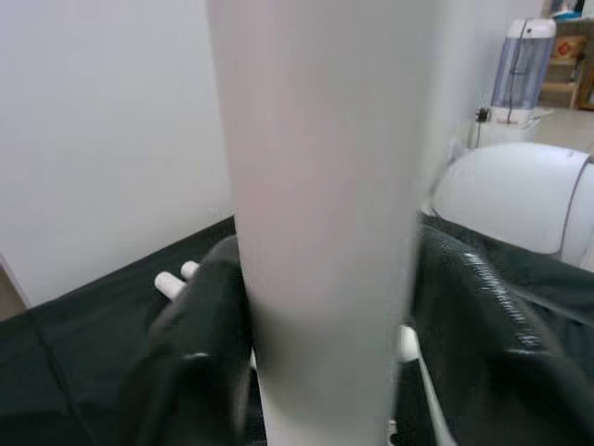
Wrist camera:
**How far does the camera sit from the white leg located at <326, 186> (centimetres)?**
5.9 cm, roughly.

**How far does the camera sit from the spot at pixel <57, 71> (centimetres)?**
46.5 cm, roughly.

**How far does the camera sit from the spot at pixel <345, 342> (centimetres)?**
6.9 cm, roughly.

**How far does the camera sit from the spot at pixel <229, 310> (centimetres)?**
6.9 cm, roughly.

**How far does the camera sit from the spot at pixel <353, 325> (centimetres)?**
6.8 cm, roughly.

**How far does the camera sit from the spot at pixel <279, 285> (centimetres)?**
6.6 cm, roughly.

